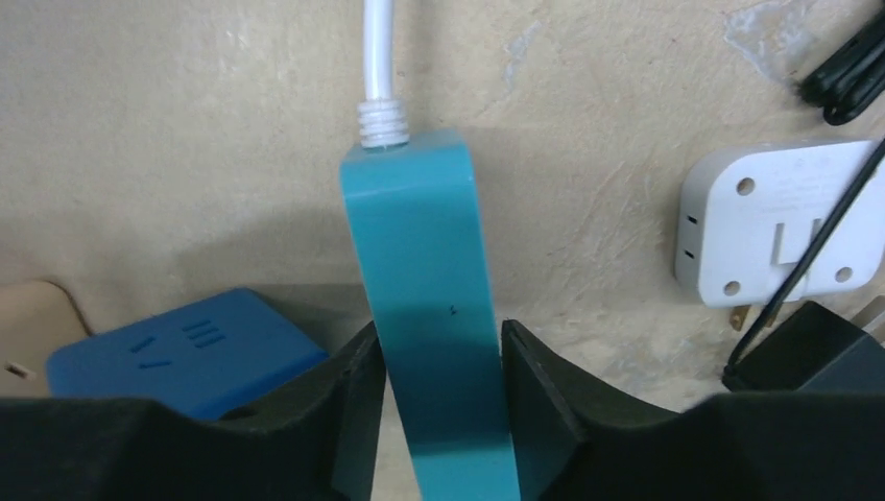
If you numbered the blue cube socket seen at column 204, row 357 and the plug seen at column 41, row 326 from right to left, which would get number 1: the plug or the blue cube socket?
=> The blue cube socket
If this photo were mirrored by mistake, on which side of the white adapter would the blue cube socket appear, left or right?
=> Right
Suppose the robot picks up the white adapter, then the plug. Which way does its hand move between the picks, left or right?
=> Left
